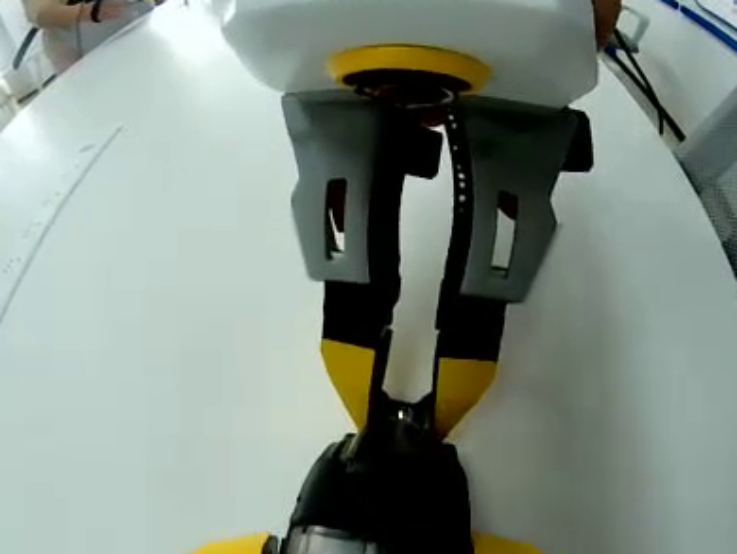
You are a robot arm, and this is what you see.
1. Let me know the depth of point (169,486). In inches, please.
6.2 in
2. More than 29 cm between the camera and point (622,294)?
No
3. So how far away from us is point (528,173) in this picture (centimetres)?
10.8 cm
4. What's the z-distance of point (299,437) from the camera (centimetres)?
17.0 cm
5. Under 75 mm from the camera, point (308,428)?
No
